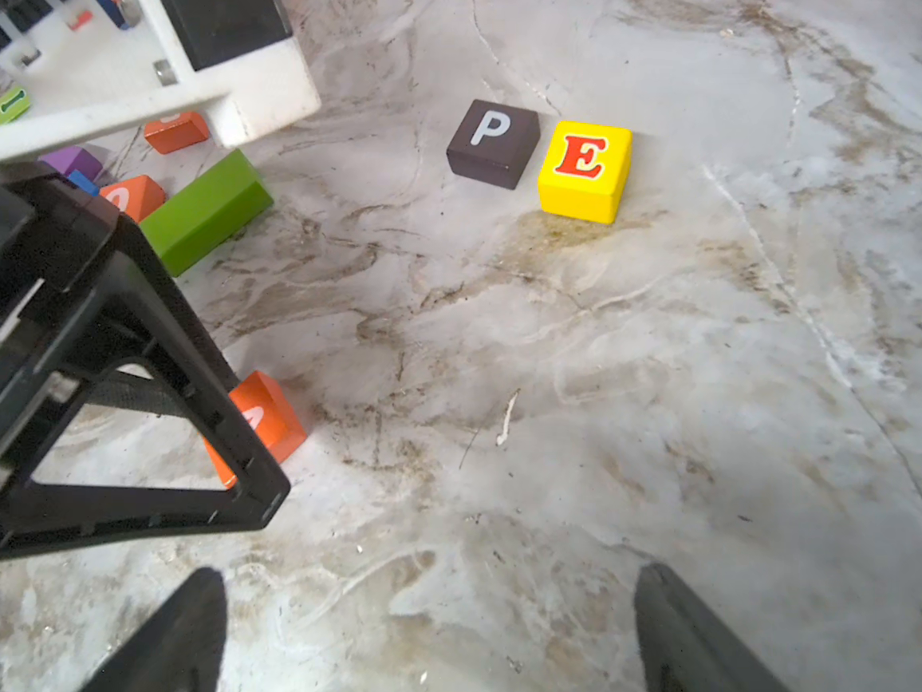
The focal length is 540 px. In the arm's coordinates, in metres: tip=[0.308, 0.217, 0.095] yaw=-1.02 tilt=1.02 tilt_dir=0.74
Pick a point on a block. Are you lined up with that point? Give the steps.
Block: at (493, 144)
Spot straight below the gripper: (511, 610)
Gap right in the picture ≈ 0.007 m (as if seen from straight overhead; perspective puts the point's pixel left of the landing spot)
Gap up in the picture ≈ 0.157 m
Picture right, in the arm's axes = (cos(yaw), sin(yaw)) = (cos(-1.02), sin(-1.02)) = (0.523, -0.852)
Picture up, in the arm's axes = (-sin(yaw), cos(yaw)) = (0.852, 0.523)
Move = gap right × picture right + gap up × picture up = 0.007 × (0.523, -0.852) + 0.157 × (0.852, 0.523) = (0.137, 0.076) m
New position = tip + move = (0.308, 0.217) + (0.137, 0.076) = (0.445, 0.293) m
Distance to move = √(0.137² + 0.076²) = 0.157 m
Lined up (within 0.02 m)? 0.157 ≥ 0.02, so no
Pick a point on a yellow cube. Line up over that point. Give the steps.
Yellow cube: at (583, 174)
Spot straight below the gripper: (511, 610)
Gap right in the picture ≈ 0.040 m
Gap up in the picture ≈ 0.129 m
Picture right, in the arm's axes = (cos(yaw), sin(yaw)) = (cos(-1.02), sin(-1.02)) = (0.523, -0.852)
Picture up, in the arm's axes = (-sin(yaw), cos(yaw)) = (0.852, 0.523)
Move = gap right × picture right + gap up × picture up = 0.040 × (0.523, -0.852) + 0.129 × (0.852, 0.523) = (0.131, 0.033) m
New position = tip + move = (0.308, 0.217) + (0.131, 0.033) = (0.439, 0.250) m
Distance to move = √(0.131² + 0.033²) = 0.135 m
Lined up before moving (within 0.02 m)? 0.135 ≥ 0.02, so no
